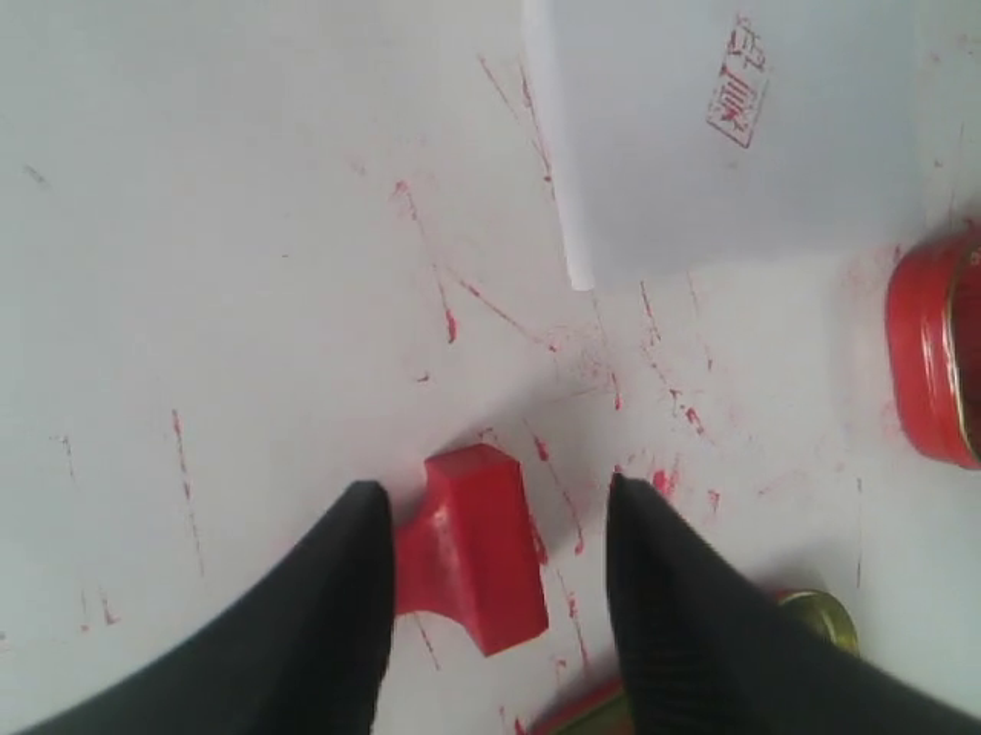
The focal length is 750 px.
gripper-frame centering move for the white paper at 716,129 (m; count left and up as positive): (-0.065, 0.050)
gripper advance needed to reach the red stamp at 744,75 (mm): 138
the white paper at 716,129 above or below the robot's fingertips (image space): above
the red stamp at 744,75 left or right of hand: right
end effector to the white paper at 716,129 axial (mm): 129
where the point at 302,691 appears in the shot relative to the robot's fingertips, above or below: below
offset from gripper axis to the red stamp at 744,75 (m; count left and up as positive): (-0.074, 0.064)
